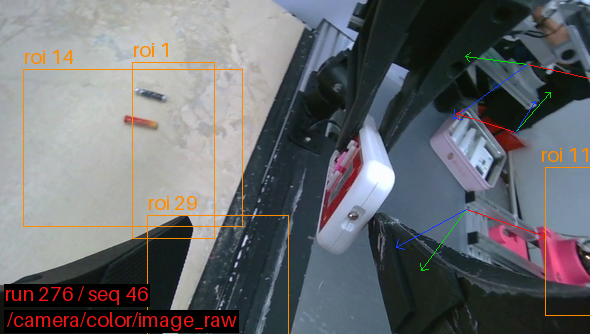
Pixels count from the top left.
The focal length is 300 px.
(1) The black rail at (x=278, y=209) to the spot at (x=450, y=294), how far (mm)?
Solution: It comes to 426 millimeters.
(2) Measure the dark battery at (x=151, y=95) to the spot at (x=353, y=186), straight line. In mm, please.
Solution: Straight line: 424 millimeters.
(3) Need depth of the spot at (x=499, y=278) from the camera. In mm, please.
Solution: 71 millimeters, roughly.
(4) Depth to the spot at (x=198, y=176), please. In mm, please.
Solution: About 450 millimeters.
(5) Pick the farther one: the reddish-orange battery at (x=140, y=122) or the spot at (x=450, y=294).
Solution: I'd go with the reddish-orange battery at (x=140, y=122).
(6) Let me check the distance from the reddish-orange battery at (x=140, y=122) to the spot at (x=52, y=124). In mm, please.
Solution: Somewhere around 102 millimeters.
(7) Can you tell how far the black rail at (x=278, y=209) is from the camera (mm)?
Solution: It's 492 millimeters away.
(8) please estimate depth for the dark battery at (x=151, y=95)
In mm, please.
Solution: Looks like 455 millimeters.
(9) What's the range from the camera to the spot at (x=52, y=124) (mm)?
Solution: I'd estimate 379 millimeters.
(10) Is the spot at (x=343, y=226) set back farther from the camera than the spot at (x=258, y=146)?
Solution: No.
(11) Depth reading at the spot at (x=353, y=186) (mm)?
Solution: Roughly 137 millimeters from the viewpoint.
